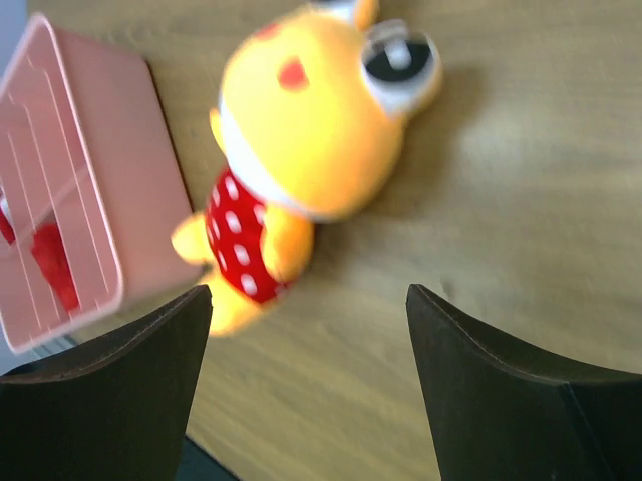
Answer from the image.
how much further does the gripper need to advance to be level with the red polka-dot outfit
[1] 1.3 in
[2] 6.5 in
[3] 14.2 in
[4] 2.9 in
4
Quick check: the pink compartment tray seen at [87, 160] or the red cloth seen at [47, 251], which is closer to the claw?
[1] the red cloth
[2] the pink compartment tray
2
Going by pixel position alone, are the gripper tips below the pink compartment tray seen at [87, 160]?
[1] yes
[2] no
1
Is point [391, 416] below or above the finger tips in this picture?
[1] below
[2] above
1
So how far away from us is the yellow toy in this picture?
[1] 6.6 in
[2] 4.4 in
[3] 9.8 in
1
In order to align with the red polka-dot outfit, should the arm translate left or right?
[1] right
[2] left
2
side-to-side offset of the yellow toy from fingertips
0.3 in right
